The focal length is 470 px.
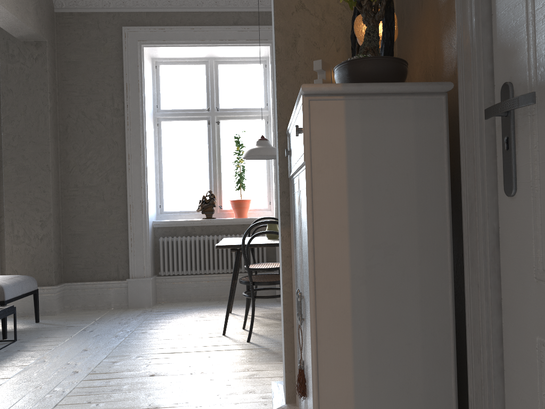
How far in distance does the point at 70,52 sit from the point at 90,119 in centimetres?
73

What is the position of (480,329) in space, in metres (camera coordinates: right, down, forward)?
(0.41, 0.27, 1.03)

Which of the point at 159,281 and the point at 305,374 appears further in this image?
the point at 159,281

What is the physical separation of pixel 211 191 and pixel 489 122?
4.51 metres

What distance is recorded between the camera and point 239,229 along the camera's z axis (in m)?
5.30

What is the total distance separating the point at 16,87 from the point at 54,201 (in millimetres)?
1193

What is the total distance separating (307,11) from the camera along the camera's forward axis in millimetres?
1747

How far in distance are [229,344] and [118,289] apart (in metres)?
2.00

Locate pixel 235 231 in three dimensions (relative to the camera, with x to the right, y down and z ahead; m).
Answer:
(-0.64, 0.30, 5.30)

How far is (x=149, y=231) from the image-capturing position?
5.04 metres

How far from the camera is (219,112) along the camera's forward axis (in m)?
5.44

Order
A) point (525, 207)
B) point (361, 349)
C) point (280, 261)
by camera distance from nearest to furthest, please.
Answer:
point (525, 207)
point (361, 349)
point (280, 261)

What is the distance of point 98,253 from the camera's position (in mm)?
4981

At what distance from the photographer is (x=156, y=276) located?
16.9 ft

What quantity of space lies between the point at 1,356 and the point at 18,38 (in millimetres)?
3101

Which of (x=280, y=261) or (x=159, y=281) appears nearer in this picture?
(x=280, y=261)

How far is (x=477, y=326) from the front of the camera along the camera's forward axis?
41.3 inches

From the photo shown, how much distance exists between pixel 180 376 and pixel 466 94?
8.08 ft

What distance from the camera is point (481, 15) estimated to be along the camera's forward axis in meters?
1.01

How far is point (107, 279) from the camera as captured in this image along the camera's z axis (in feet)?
16.4

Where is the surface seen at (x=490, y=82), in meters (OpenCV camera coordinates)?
(0.42, -0.26, 1.01)

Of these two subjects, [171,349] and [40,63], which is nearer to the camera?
[171,349]

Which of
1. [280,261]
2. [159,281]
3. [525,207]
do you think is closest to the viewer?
[525,207]
